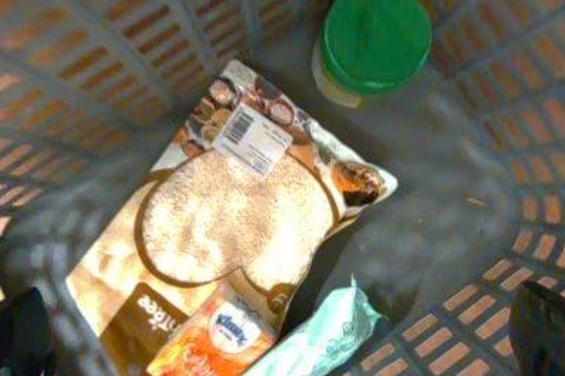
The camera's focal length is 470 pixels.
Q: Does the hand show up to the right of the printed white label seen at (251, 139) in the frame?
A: Yes
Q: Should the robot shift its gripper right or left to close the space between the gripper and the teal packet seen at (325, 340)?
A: Right
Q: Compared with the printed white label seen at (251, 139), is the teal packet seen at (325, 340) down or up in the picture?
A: Down
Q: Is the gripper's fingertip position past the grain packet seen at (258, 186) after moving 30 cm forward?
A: Yes
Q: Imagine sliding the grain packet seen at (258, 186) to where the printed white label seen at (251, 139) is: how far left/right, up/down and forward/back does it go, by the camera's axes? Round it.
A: Left 1 cm, up 3 cm, forward 0 cm
